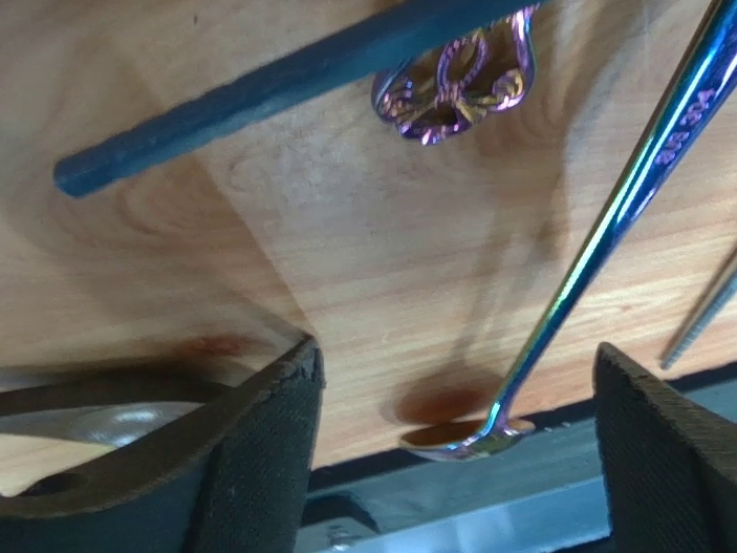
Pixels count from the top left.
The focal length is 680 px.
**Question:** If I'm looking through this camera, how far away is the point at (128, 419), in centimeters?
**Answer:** 14.2

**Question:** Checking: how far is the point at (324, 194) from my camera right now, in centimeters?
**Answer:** 10.5

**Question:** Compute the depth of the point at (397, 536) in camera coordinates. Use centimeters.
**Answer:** 38.0

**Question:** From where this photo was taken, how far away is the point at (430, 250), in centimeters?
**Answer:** 12.6

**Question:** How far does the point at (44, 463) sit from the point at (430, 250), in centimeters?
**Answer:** 12.4

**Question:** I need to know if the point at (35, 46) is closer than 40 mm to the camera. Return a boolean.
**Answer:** false

